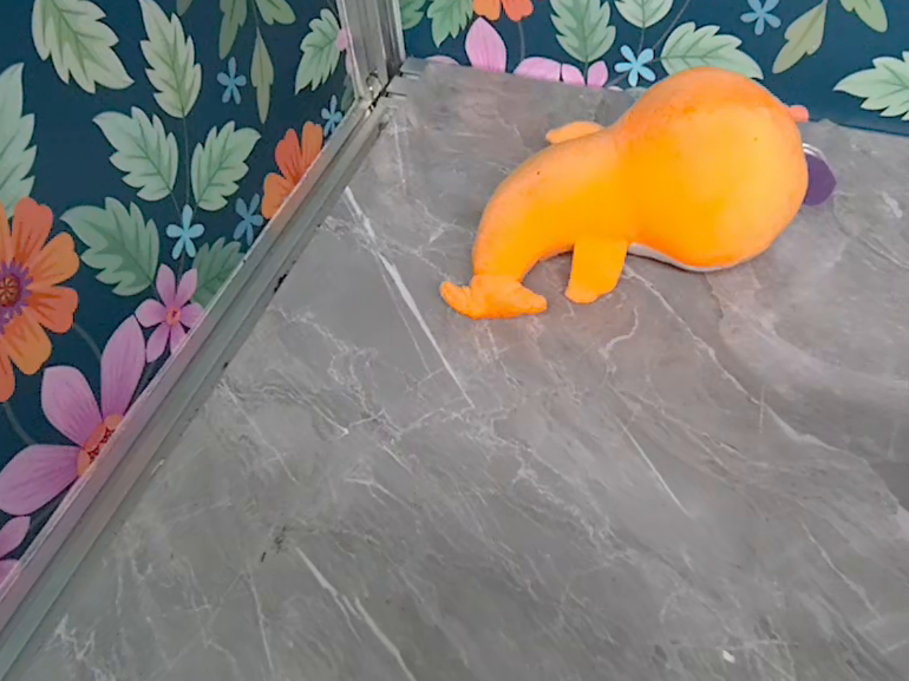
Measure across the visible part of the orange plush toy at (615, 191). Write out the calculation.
Physical size ~ 18.9 cm
Opposite edges: (479, 227), (802, 144)
Apparent size = sqrt((802 - 479)**2 + (227 - 144)**2) = 333 px
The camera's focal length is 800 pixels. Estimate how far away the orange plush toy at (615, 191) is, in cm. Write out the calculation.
Depth = focal length * physical size / apparent size = 800 * 18.9 / 333 = 45.4 cm
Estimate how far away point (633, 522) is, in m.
0.388
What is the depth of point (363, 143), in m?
0.586
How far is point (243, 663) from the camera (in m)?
0.347
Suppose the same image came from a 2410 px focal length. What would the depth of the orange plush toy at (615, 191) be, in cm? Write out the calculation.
Depth = focal length * physical size / apparent size = 2410 * 18.9 / 333 = 136.8 cm
